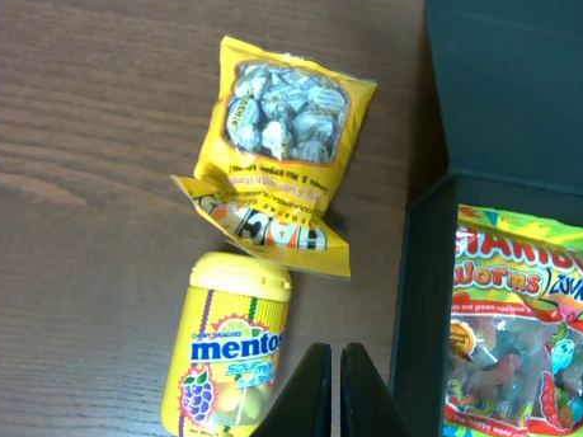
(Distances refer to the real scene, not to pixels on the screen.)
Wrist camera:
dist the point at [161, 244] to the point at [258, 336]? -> 10.1 centimetres.
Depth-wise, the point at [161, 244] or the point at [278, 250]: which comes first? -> The point at [278, 250].
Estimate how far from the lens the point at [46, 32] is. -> 30.7 centimetres.
